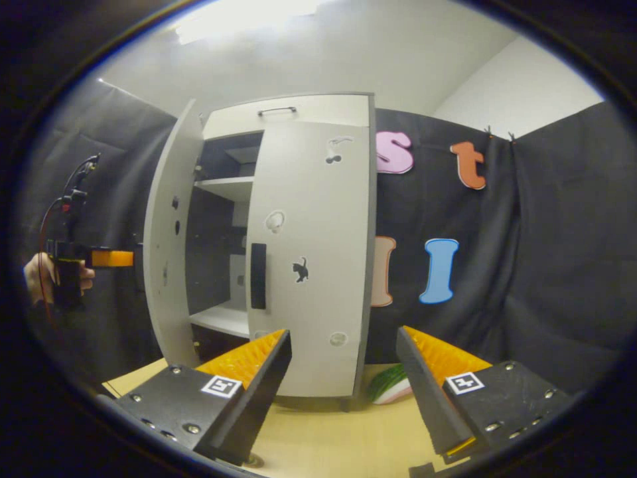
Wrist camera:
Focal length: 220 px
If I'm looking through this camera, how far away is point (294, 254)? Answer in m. 0.463
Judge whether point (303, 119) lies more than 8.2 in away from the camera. Yes
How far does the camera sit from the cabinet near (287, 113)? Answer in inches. 19.8
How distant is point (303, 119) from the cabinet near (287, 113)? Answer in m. 0.060
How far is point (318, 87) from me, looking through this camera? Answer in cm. 158.8
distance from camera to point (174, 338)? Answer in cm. 41.9
